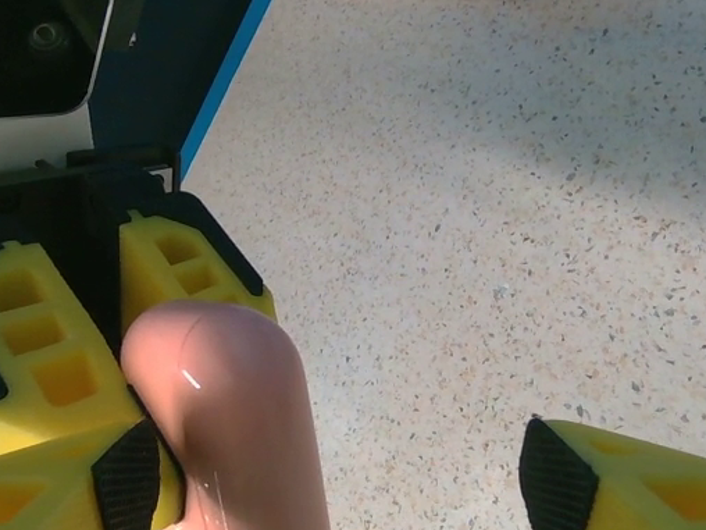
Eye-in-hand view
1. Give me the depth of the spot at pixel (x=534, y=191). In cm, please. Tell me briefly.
30.1cm, roughly.
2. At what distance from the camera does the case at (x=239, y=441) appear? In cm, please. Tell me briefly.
It's about 9.1cm away.
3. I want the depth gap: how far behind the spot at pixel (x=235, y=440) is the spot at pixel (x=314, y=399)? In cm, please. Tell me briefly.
About 28.7cm.
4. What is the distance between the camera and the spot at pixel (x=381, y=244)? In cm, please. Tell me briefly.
I'd say 37.3cm.
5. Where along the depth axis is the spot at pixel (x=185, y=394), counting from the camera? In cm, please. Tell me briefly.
It's 9.3cm away.
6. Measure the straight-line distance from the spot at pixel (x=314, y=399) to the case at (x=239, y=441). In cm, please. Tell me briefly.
Close to 29.4cm.
